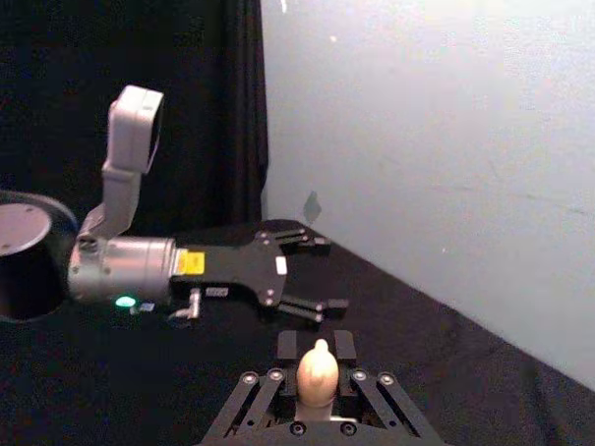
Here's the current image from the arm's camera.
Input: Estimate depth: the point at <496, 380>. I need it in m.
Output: around 0.400 metres
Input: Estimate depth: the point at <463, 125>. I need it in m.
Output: around 0.483 metres
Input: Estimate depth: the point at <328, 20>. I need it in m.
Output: around 0.674 metres
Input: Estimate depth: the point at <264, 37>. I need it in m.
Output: around 0.873 metres
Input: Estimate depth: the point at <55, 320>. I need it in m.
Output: around 0.476 metres
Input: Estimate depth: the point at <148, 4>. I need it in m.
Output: around 0.788 metres
